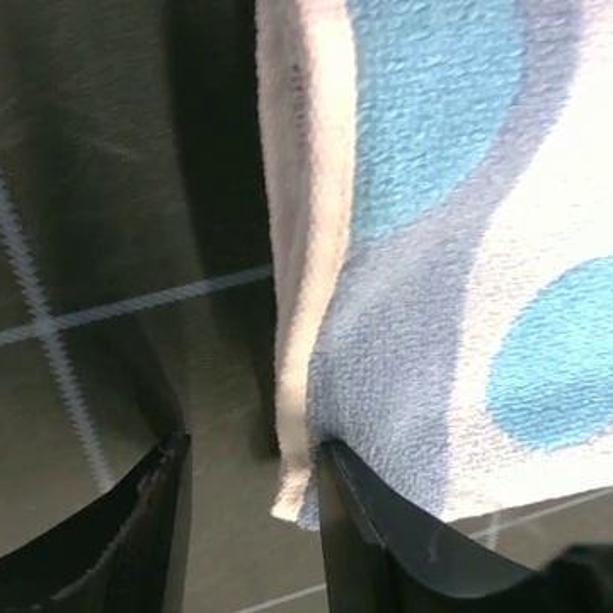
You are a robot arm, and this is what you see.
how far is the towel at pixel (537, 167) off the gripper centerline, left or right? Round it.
My estimate is 5cm right.
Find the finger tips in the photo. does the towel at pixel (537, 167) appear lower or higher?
In the photo, the towel at pixel (537, 167) appears higher than the finger tips.
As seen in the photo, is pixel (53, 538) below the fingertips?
Yes.
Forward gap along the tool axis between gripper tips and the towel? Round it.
The towel is 2cm ahead.
